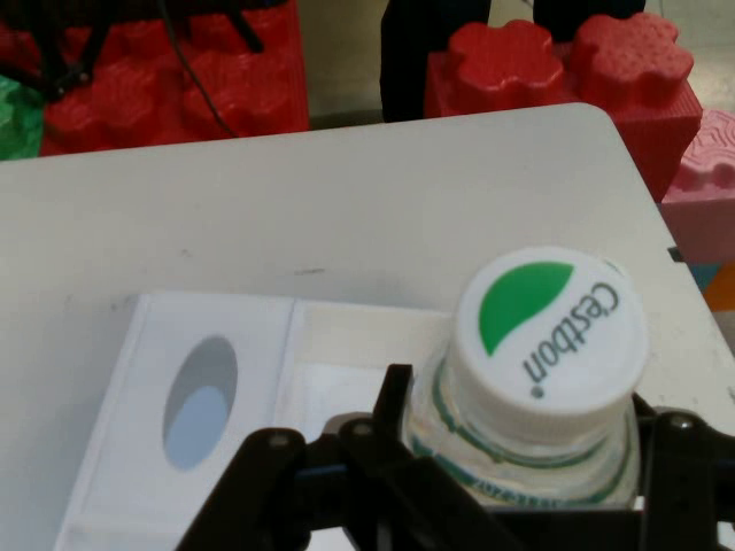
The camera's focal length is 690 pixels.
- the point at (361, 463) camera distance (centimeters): 12.4
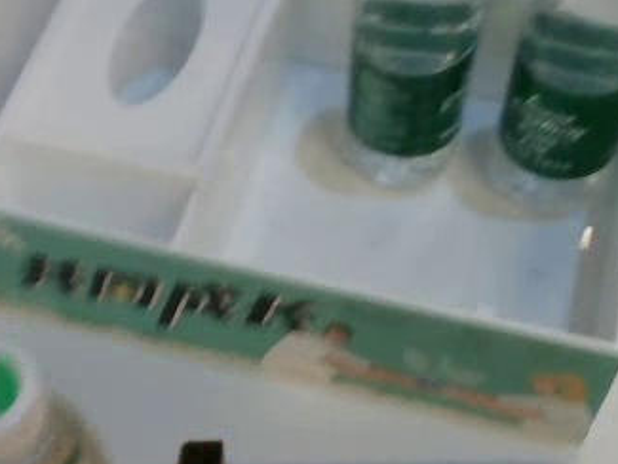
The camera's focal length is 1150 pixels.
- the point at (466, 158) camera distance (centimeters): 63.0
